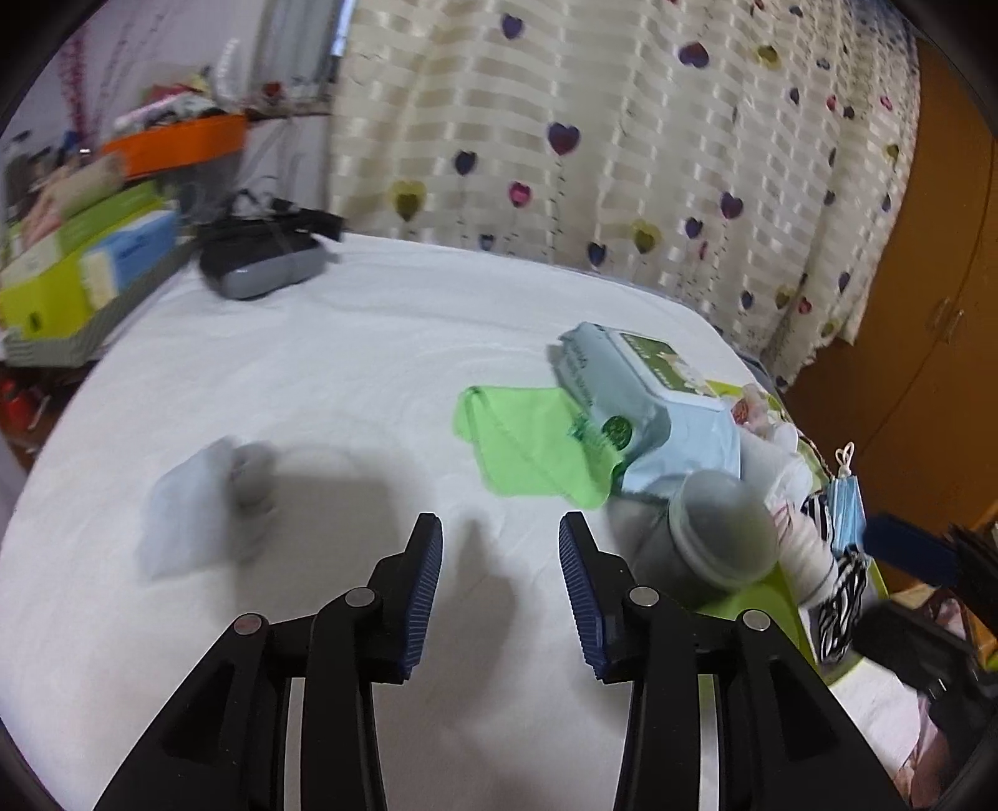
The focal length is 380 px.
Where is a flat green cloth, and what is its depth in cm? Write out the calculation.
Position in the image: (531, 437)
Endpoints: (453, 430), (618, 455)
Apparent span = √((618 − 453)² + (455 − 430)²) = 167 px
True span ≈ 10.6 cm
Distance from the camera = focal length × true span / apparent span = 380 × 10.6 / 167 = 24.1 cm
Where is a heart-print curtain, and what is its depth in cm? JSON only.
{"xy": [624, 156], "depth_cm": 53.2}
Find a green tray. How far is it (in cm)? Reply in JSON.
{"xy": [780, 609], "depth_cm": 12.9}
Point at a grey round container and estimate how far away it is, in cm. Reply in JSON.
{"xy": [724, 531], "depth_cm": 16.1}
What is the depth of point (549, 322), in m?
0.388
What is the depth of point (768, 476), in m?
0.205
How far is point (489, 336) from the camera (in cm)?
34.2
